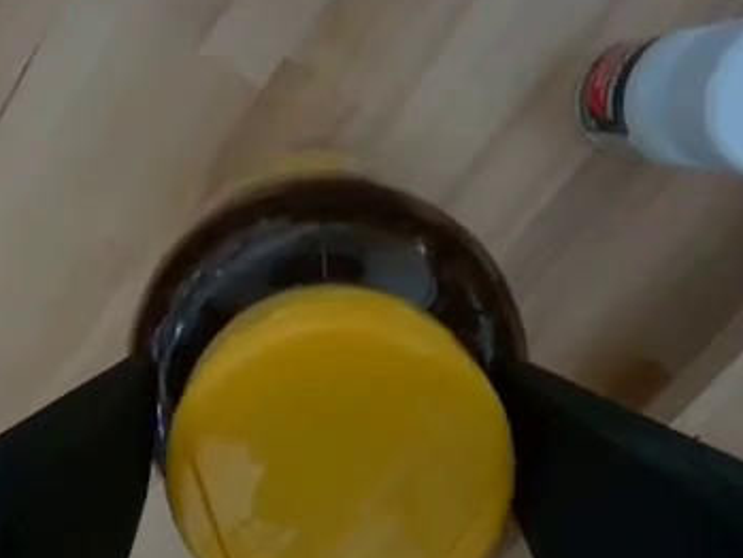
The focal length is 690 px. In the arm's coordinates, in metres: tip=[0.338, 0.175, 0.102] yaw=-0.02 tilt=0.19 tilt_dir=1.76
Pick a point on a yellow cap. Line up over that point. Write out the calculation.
Yellow cap: at (341, 452)
Spot straight below the gripper: (336, 395)
Error right in the image ≈ 0.000 m
Error up in the image ≈ 0.003 m
Image right, in the arm's axes = (cos(yaw), sin(yaw)) = (cos(-0.02), sin(-0.02)) = (1.000, -0.020)
Image up, in the arm's axes = (-sin(yaw), cos(yaw)) = (0.020, 1.000)
Move = error right × image right + error up × image up = 0.000 × (1.000, -0.020) + 0.003 × (0.020, 1.000) = (0.000, 0.003) m
Target = tip + move = (0.338, 0.175) + (0.000, 0.003) = (0.338, 0.178) m
Length of the move = √(0.000² + 0.003²) = 0.003 m
Lined up before moving (within 0.02 m)? 0.003 < 0.02, so yes
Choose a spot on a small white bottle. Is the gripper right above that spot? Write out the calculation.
Small white bottle: at (733, 96)
Spot straight below the gripper: (336, 395)
Error right in the image ≈ 0.084 m
Error up in the image ≈ 0.050 m
Image right, in the arm's axes = (cos(yaw), sin(yaw)) = (cos(-0.02), sin(-0.02)) = (1.000, -0.020)
Image up, in the arm's axes = (-sin(yaw), cos(yaw)) = (0.020, 1.000)
Move = error right × image right + error up × image up = 0.084 × (1.000, -0.020) + 0.050 × (0.020, 1.000) = (0.085, 0.048) m
Target = tip + move = (0.338, 0.175) + (0.085, 0.048) = (0.423, 0.223) m
Length of the move = √(0.085² + 0.048²) = 0.098 m
Lined up (within 0.02 m)? 0.098 ≥ 0.02, so no
